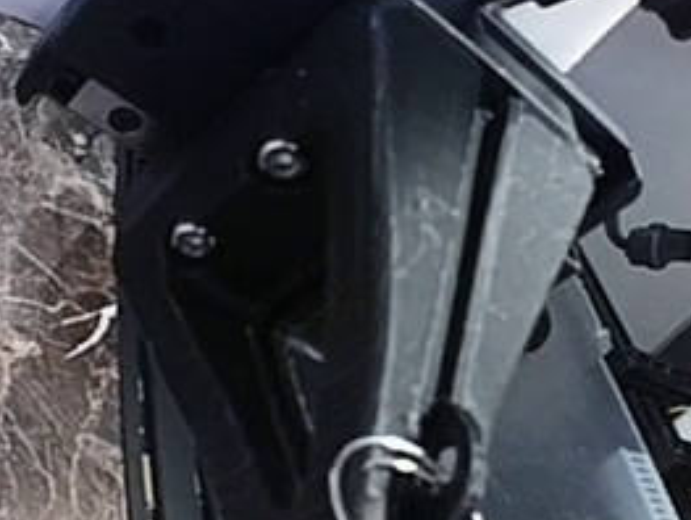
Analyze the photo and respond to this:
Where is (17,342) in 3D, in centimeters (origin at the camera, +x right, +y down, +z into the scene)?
(-16.7, 4.2, 43.7)

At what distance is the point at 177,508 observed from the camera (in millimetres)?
427

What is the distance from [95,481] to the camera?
0.41 meters

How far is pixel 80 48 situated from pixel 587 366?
0.74 metres

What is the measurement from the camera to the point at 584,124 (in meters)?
0.16

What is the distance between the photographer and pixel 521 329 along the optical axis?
4.57 inches

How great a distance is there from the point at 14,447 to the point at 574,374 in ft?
1.74

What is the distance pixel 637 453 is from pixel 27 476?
0.55 meters

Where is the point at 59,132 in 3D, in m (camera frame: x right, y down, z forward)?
(-0.192, -0.085, 0.582)

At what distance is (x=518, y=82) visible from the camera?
141 millimetres

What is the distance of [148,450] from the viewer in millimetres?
449

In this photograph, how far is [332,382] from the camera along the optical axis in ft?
0.33

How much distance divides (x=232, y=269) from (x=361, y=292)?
1.35 inches

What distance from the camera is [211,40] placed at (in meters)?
0.13

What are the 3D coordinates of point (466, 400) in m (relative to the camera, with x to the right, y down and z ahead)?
(0.014, 0.017, 0.105)

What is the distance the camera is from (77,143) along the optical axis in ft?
1.92

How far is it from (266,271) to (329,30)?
3.6 centimetres
